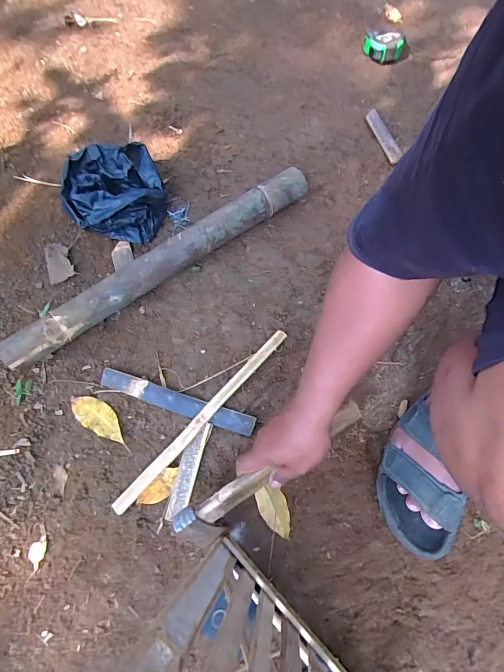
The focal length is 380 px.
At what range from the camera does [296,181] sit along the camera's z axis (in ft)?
2.172

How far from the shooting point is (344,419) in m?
0.480

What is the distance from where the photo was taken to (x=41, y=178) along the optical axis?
720 millimetres

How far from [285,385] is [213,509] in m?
0.217

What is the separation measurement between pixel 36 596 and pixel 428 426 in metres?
0.575

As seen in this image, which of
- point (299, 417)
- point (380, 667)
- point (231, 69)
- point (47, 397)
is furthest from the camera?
point (231, 69)

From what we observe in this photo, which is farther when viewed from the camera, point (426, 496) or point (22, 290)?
point (22, 290)

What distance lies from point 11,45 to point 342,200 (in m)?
0.829

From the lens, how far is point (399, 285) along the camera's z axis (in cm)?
33.8

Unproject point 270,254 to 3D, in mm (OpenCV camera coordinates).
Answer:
(33, -145, 672)

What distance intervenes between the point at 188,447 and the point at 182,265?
0.947 feet

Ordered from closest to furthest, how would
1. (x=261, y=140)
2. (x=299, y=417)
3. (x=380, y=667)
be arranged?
1. (x=299, y=417)
2. (x=380, y=667)
3. (x=261, y=140)

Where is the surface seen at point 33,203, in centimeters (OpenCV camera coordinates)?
(-40.9, -24.9, 70.7)

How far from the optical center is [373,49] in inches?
32.82

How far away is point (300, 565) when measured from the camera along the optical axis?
0.515 m

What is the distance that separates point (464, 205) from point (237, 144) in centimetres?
67.3

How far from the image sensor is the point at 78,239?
68.5cm

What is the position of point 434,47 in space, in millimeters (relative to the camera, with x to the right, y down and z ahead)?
(416, -657, 857)

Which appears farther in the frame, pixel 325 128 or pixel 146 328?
pixel 325 128

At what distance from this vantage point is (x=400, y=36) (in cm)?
82.4

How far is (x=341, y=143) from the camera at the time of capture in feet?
2.514

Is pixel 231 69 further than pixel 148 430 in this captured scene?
Yes

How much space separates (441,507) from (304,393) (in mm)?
257
